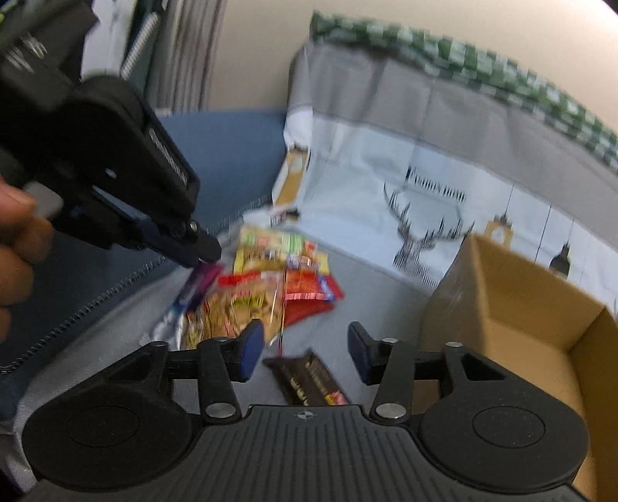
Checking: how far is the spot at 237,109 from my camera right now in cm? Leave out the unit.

49.5

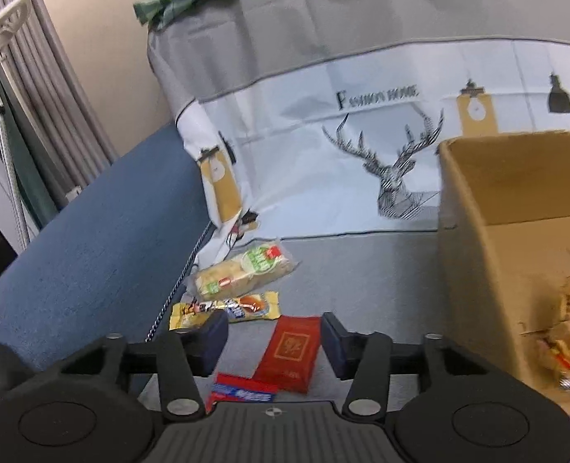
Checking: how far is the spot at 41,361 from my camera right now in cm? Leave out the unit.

17.3

